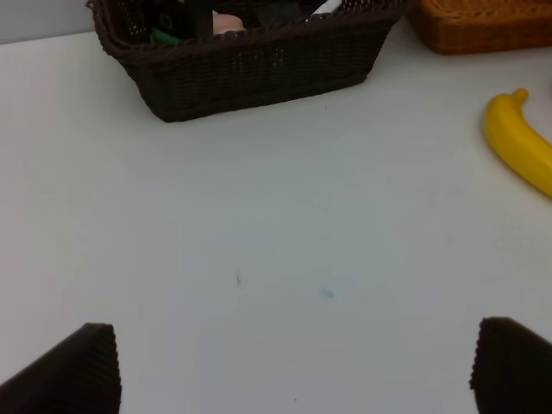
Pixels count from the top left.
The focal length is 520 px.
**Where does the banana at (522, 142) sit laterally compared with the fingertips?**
Best guess: 20 cm to the right.

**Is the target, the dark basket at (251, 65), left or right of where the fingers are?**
Left!

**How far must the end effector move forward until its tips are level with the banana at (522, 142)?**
The banana at (522, 142) is 32 cm ahead.

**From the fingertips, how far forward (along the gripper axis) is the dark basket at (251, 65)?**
The dark basket at (251, 65) is 37 cm ahead.

